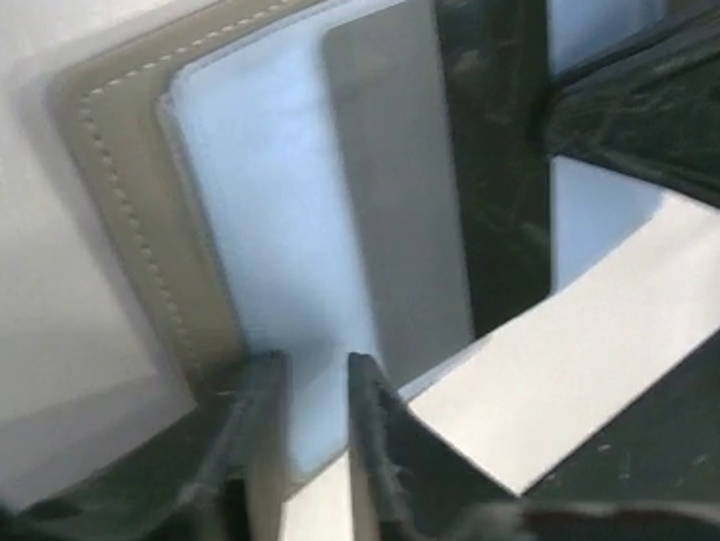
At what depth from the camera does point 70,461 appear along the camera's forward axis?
131 millimetres

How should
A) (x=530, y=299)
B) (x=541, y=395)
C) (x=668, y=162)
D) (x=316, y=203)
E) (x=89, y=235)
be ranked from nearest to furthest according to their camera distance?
(x=89, y=235) < (x=316, y=203) < (x=668, y=162) < (x=530, y=299) < (x=541, y=395)

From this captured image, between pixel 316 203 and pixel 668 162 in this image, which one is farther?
pixel 668 162

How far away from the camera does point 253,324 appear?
14.5 centimetres

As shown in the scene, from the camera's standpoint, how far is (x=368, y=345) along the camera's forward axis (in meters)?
0.165

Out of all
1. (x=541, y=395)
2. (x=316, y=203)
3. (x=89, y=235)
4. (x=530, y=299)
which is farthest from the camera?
(x=541, y=395)

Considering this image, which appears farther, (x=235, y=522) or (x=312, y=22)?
(x=312, y=22)

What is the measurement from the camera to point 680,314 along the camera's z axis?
0.288 metres

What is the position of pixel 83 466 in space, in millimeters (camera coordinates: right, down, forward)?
(-49, 35, 133)

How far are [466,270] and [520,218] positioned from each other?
2.0 centimetres

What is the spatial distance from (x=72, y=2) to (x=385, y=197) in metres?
0.070

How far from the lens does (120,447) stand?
5.38 inches

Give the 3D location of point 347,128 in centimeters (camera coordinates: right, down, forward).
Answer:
(-0.2, -2.7, 14.2)

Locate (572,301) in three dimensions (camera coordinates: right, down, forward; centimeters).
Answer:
(6.5, 0.9, 23.1)

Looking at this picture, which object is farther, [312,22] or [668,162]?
[668,162]

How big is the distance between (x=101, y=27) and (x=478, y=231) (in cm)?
9.5

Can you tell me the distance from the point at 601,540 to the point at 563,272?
0.578ft

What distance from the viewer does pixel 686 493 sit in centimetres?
34.7

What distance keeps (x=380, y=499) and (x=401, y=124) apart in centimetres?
9.1

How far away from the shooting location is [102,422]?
0.132m

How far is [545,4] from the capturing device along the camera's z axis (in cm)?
16.5

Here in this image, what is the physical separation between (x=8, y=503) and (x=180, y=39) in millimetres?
83

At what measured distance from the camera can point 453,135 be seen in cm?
16.0
